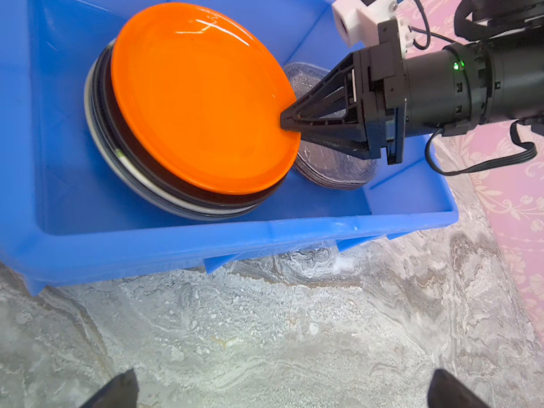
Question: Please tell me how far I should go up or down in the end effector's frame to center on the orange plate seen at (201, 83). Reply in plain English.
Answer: In the gripper frame, the vertical correction needed to align with the orange plate seen at (201, 83) is 0.067 meters up.

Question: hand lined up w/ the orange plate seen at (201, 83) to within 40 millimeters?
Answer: no

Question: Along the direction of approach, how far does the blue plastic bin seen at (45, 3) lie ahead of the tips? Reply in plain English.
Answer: Only counting the approach direction, the blue plastic bin seen at (45, 3) is forward of the fingertip plane by 0.210 meters.

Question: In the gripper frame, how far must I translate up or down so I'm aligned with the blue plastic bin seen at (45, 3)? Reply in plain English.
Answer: The up/down move of the end effector in its own frame that lines it up with the blue plastic bin seen at (45, 3) is 0.119 meters up.

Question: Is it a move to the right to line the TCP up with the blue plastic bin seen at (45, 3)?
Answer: no

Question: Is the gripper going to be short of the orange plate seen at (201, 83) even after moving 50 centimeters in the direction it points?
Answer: no

